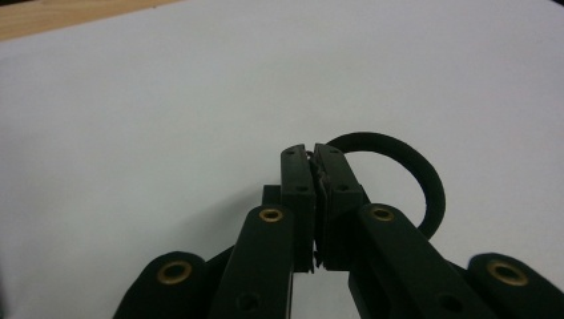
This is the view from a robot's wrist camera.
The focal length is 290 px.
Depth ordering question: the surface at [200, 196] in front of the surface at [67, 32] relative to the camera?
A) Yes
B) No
A)
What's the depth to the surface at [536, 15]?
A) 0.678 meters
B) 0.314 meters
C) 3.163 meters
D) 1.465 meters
B)
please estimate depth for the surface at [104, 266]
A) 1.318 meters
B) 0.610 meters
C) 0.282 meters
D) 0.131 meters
D)
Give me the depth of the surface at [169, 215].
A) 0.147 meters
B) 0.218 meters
A)
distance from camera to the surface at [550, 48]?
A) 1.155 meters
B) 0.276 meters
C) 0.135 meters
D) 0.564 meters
B)
